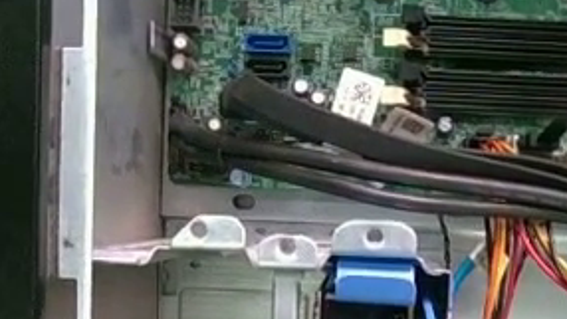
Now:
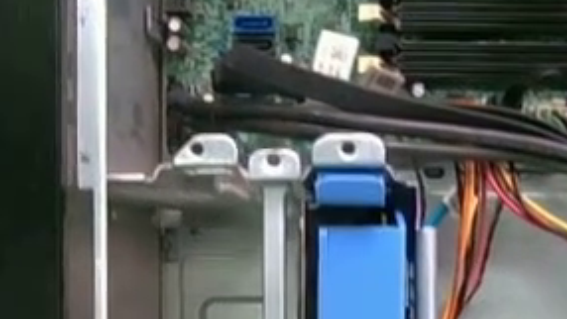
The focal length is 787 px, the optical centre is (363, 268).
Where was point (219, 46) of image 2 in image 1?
[228, 66]
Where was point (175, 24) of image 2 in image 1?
[181, 41]
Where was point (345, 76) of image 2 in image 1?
[368, 120]
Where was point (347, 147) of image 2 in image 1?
[374, 235]
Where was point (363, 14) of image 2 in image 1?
[388, 39]
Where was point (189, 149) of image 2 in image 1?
[190, 229]
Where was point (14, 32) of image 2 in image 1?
out of view
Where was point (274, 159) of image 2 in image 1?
[288, 244]
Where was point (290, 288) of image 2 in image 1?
out of view
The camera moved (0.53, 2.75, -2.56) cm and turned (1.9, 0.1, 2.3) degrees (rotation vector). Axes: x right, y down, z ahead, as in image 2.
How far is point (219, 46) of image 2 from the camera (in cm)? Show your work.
Same point in image 1: (228, 66)
Lens distortion: small
With the camera's turn undone = (228, 66) rotated by (-1.9, -0.1, -2.3) degrees = (220, 99)
Shift in y = 99 - 46 = 53 px
Pixels from centre = 99 - 268 = -169 px
Depth = (focal length * move down - pixels from centre * move ahead) / shift = (787 * 2.75 - (-169) * (-2.56)) / 53 = (2164.25 - 432.64) / 53 = 1731.61 / 53 = 32.7 cm
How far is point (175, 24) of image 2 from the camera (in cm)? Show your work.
Same point in image 1: (181, 41)
Lens distortion: small
With the camera's turn undone = (181, 41) rotated by (-1.9, -0.1, -2.3) degrees = (173, 76)
Shift in y = 76 - 24 = 52 px
Pixels from centre = 76 - 268 = -192 px
Depth = (focal length * move down - pixels from centre * move ahead) / shift = (787 * 2.75 - (-192) * (-2.56)) / 52 = (2164.25 - 491.52) / 52 = 1672.73 / 52 = 32.2 cm
